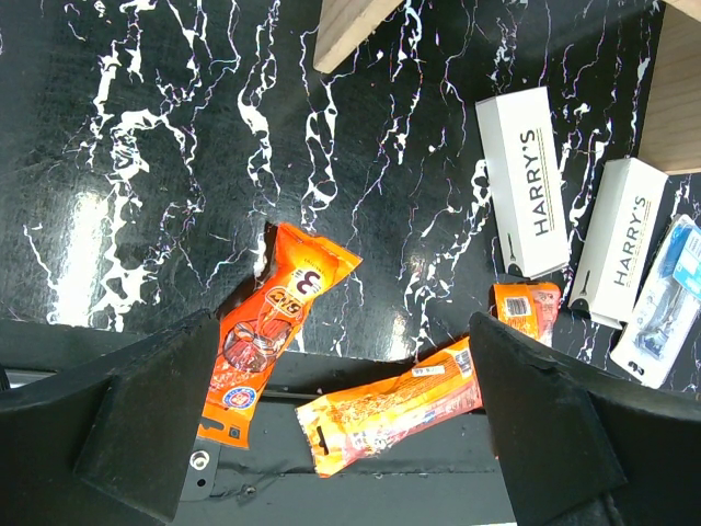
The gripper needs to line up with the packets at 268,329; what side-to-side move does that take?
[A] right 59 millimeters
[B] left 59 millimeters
B
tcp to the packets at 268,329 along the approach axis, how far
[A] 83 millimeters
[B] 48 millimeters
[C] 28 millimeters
A
